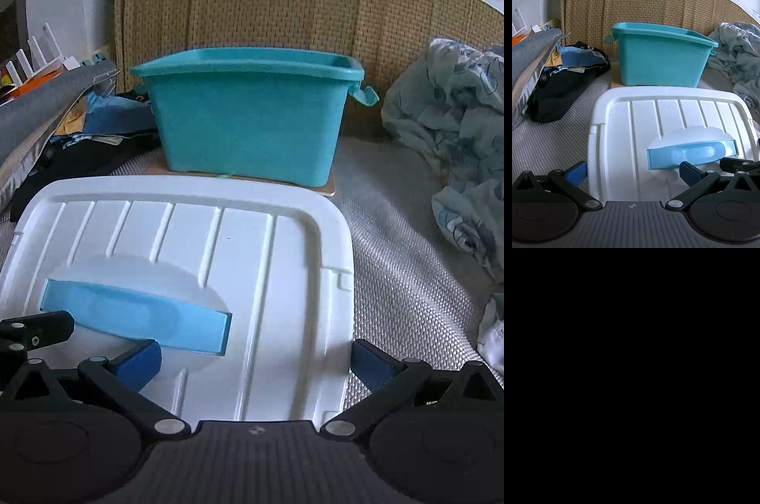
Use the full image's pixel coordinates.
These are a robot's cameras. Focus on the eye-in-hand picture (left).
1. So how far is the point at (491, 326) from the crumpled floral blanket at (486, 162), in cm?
22.4 cm
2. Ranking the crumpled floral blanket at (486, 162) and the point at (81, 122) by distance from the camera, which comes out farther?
the point at (81, 122)
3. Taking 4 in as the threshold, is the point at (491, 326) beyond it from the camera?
yes
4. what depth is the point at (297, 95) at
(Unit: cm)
25.8 cm
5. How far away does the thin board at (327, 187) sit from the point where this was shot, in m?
0.341 m
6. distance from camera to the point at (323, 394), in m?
0.116 m
